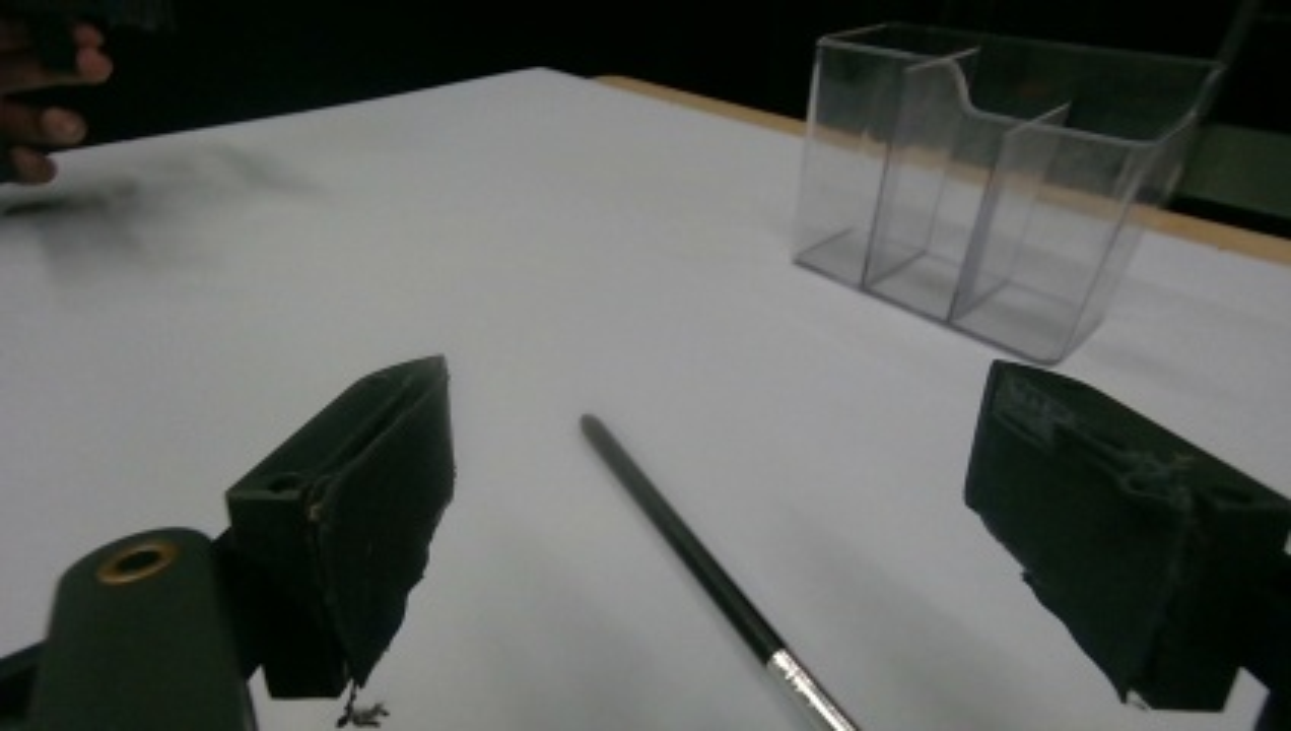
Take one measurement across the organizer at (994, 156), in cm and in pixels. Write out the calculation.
Physical size ≈ 13.1 cm
Opposite edges: (801, 170), (1146, 213)
Size in the image = √((1146 - 801)² + (213 - 170)²) = 348 px
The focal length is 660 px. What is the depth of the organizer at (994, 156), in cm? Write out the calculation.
Distance from the camera = focal length × physical size / size in the image = 660 × 13.1 / 348 = 24.8 cm
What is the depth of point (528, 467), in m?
0.211
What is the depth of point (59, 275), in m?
0.320
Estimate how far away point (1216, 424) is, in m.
0.225
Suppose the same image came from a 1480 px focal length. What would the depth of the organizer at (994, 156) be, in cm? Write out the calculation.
Distance from the camera = focal length × physical size / size in the image = 1480 × 13.1 / 348 = 55.7 cm
